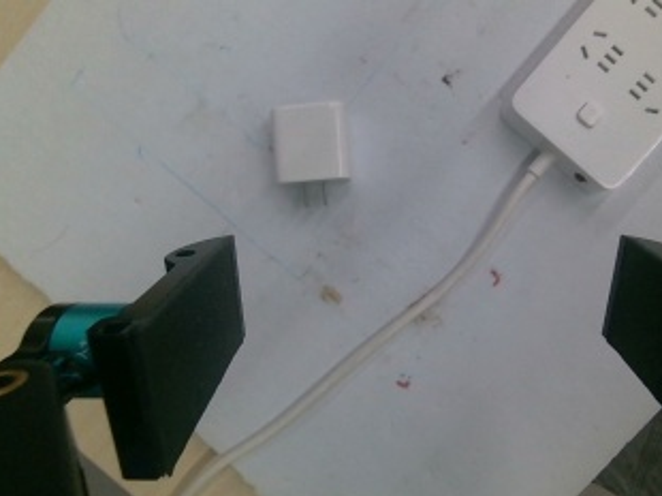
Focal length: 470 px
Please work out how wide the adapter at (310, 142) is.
Approx. 0.046 meters
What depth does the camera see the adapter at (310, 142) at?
Approx. 0.293 meters
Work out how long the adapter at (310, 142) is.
Approx. 0.065 meters
